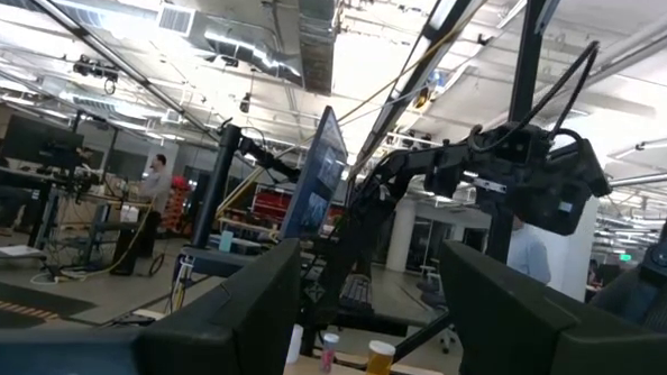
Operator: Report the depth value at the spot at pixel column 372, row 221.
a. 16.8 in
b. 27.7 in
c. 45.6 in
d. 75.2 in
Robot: b.
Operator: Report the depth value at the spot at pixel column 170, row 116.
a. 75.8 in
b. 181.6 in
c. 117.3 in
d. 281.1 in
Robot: b.
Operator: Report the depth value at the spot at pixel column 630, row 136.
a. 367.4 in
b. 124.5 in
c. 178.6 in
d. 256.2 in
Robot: b.
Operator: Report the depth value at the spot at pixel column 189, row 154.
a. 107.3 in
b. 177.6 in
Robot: b.
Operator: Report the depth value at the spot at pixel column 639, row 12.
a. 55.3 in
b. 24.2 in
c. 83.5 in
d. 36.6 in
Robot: c.
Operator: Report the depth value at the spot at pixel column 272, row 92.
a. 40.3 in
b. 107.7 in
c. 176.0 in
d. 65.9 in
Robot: c.
